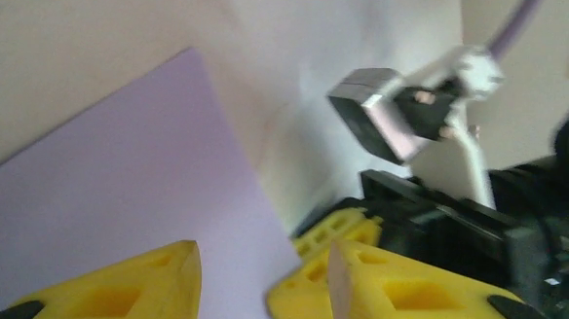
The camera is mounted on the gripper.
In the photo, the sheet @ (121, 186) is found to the left of the gripper.
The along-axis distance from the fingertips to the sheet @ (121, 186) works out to 37 millimeters.
